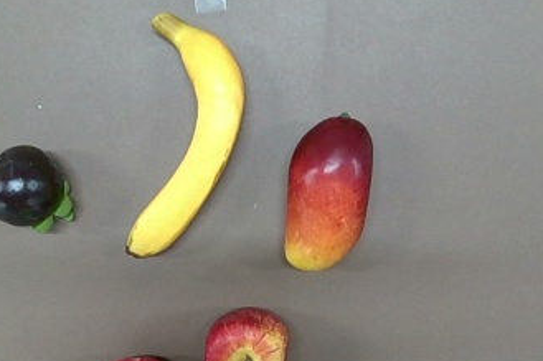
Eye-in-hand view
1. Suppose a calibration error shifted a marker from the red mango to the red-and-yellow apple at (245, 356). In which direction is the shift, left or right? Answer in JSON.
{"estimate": "left"}
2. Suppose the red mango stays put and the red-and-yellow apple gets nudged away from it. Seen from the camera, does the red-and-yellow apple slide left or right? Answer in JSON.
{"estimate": "left"}
